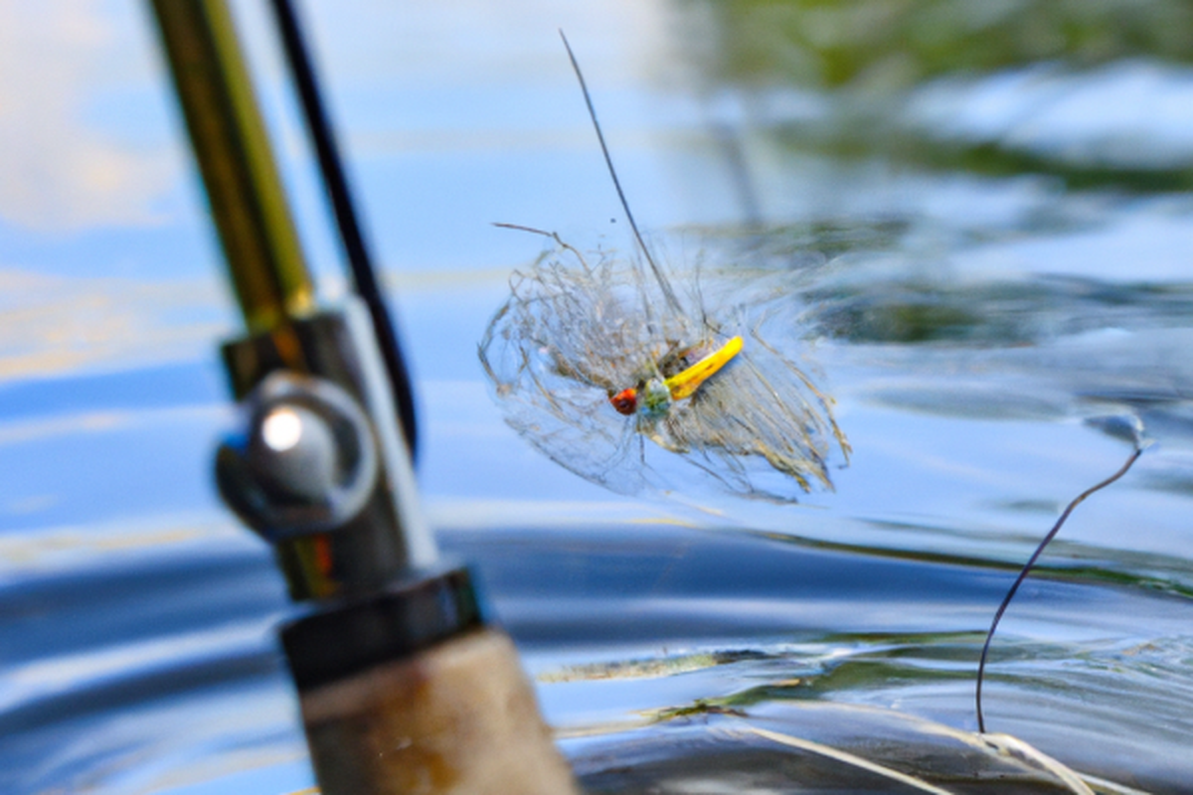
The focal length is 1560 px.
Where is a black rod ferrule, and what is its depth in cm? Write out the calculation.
Pixel: (380, 627)
Endpoints: (287, 658), (476, 591)
Size in pixels = √((476 - 287)² + (658 - 591)²) = 201 px
True size ≈ 2.4 cm
Distance from the camera = focal length × true size / size in pixels = 1560 × 2.4 / 201 = 18.6 cm
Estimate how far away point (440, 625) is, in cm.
18.9
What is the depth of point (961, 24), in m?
0.262
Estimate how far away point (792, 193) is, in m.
0.274
